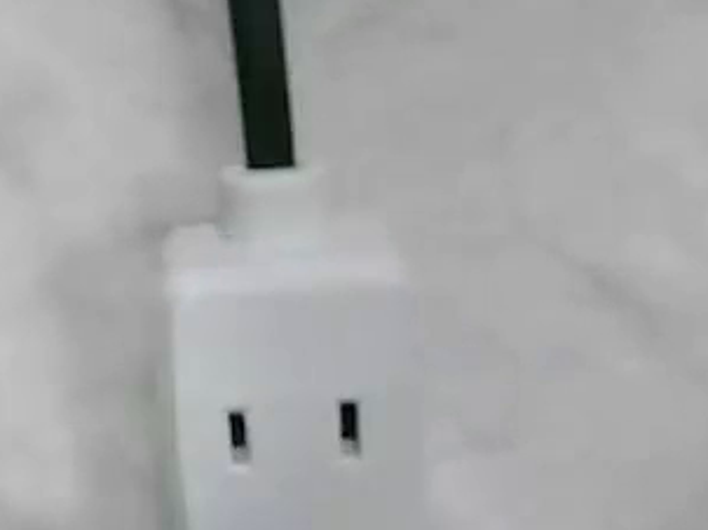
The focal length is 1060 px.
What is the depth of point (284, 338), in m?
0.104
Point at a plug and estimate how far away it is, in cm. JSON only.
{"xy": [291, 376], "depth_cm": 10.5}
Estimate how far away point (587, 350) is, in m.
0.126
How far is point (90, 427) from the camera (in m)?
0.129
